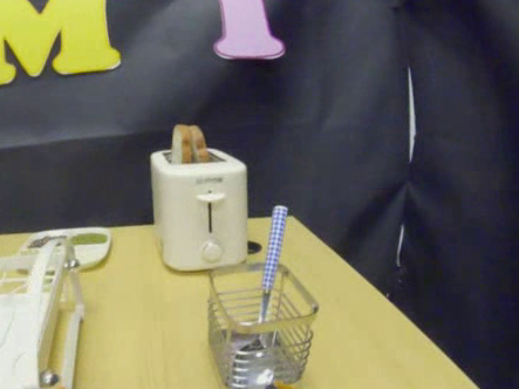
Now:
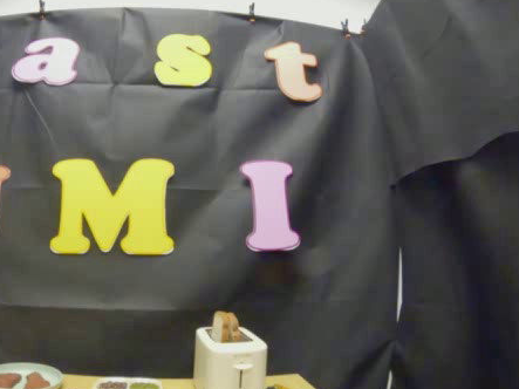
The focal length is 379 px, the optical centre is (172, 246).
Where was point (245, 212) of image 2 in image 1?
[210, 18]
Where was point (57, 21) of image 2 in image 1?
out of view
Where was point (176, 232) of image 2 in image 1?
[122, 43]
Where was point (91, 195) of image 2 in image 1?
[14, 18]
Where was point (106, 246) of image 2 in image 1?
[35, 70]
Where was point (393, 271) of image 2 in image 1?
[402, 98]
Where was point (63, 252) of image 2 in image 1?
out of view
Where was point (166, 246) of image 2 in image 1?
[111, 60]
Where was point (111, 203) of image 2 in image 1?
[39, 22]
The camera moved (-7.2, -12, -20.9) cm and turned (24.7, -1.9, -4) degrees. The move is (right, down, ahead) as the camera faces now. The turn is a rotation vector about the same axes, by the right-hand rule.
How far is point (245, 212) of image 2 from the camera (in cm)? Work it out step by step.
In image 1: (210, 18)
Lens distortion: too large to triangulate
Depth by eye ≈ 106.3 cm
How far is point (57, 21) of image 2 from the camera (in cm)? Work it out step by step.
In image 1: out of view, so can't triangulate
Depth by eye ≈ 108.1 cm
